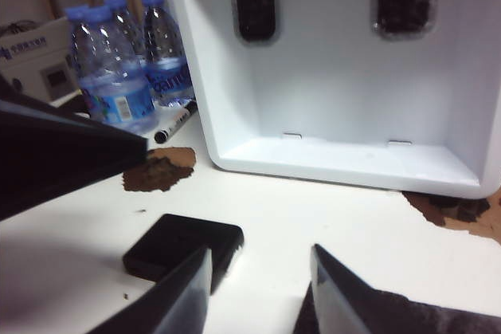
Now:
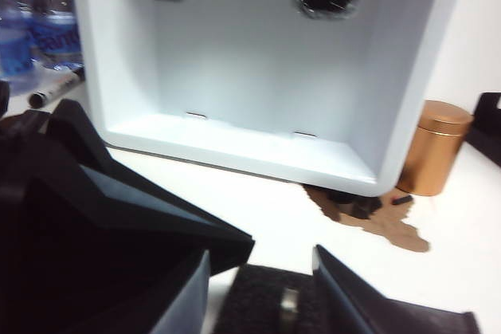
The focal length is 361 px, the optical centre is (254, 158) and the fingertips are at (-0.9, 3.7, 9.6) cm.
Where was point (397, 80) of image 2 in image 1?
[488, 82]
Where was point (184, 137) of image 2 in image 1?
[284, 157]
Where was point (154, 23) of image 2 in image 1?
[250, 65]
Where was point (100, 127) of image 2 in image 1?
[214, 155]
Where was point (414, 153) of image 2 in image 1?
out of view
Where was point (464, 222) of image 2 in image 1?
out of view
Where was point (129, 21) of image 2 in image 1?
[230, 68]
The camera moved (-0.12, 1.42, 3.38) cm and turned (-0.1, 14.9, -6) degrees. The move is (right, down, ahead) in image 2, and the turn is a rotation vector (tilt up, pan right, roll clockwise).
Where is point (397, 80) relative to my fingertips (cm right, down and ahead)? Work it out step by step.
In image 1: (488, 82)
Lens distortion: small
Corrected for the turn = (488, 82) rotated by (0.1, -14.9, 6) degrees = (377, 108)
Parallax in y = 108 - 80 = 28 px
Pixels from centre = 108 - 158 = -50 px
Depth = (focal length * move down - pixels from centre * move ahead) / parallax = (361 * 1.42 - (-50) * 3.38) / 28 = (512.62 - (-169)) / 28 = 681.62 / 28 = 24.3 cm
Right of the camera = (x - centre x) * depth / focal length = (397 - 254) * 24.3 / 361 = 9.6 cm
Down from the camera = (y - centre y) * depth / focal length = (80 - 158) * 24.3 / 361 = -5.3 cm
From the fingertips = (right, down, depth) - fingertips = (9.6, -5.3, 24.3) - (-0.9, 3.7, 9.6) = (10.5, -9.0, 14.7) cm
Would the fingertips close on that exact spot? no
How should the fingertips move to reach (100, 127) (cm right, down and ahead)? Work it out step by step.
In image 1: (214, 155)
Lens distortion: small
Corrected for the turn = (214, 155) rotated by (0.1, -14.9, 6) degrees = (115, 145)
Parallax in y = 145 - 127 = 18 px
Pixels from centre = 145 - 158 = -13 px
Depth = (focal length * move down - pixels from centre * move ahead) / parallax = (361 * 1.42 - (-13) * 3.38) / 18 = (512.62 - (-43.94)) / 18 = 556.56 / 18 = 30.9 cm
Right of the camera = (x - centre x) * depth / focal length = (100 - 254) * 30.9 / 361 = -13.2 cm
Down from the camera = (y - centre y) * depth / focal length = (127 - 158) * 30.9 / 361 = -2.7 cm
From the fingertips = (right, down, depth) - fingertips = (-13.2, -2.7, 30.9) - (-0.9, 3.7, 9.6) = (-12.3, -6.4, 21.3) cm
Would the fingertips close on that exact spot? no
